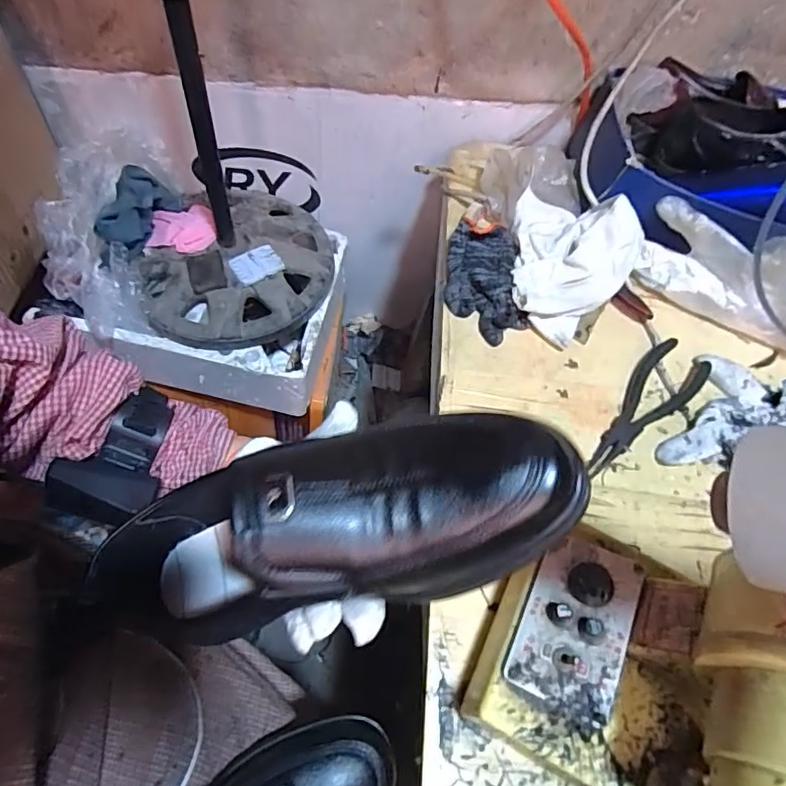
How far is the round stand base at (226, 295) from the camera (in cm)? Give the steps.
Opposite edges: (135, 271), (334, 270)
True size parallel to the image plane ≈ 28.2 cm
Size in pixels = sqrt((334 - 135)^2 + (271 - 270)^2) = 199 px
Focal length ≈ 540 px
Distance = focal length * true size / size in pixels = 540 * 28.2 / 199 = 76.5 cm
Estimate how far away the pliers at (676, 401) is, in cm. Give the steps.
Opposite edges: (701, 360), (589, 478)
True size parallel to the image plane ≈ 16.5 cm
Size in pixels = sqrt((701 - 589)^2 + (478 - 360)^2) = 163 px
Distance = focal length * true size / size in pixels = 540 * 16.5 / 163 = 54.7 cm
